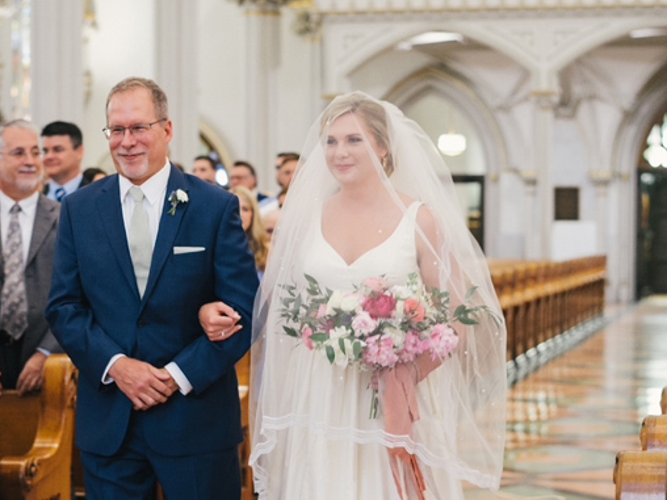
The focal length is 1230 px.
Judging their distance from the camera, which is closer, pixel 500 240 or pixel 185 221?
pixel 185 221

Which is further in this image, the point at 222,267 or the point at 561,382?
the point at 561,382

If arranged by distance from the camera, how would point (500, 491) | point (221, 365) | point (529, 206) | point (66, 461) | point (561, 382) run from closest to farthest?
point (221, 365)
point (66, 461)
point (500, 491)
point (561, 382)
point (529, 206)

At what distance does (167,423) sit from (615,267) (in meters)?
21.7

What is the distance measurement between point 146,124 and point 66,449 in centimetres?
151

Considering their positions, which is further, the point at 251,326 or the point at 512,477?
the point at 512,477

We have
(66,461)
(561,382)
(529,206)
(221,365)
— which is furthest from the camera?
(529,206)

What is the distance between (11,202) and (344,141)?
195cm

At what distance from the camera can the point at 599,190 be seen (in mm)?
24044

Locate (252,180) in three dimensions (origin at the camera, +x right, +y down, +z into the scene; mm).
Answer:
(-664, -572, 10079)

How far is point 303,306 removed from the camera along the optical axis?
344 centimetres

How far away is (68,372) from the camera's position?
4261mm

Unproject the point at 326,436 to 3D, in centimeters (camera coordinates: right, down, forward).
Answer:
(-2, 52, 344)

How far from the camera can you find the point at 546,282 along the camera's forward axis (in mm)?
14472

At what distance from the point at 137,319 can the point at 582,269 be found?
15.2m

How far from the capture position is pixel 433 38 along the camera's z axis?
869 inches

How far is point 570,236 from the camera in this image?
21819 millimetres

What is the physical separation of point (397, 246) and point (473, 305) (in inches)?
11.5

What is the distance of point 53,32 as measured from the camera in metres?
10.7

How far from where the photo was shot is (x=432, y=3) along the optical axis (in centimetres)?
1857

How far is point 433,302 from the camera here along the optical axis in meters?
3.47

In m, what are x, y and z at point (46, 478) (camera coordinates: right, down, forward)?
(-0.99, 0.79, 4.19)

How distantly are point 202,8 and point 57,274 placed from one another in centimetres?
1981
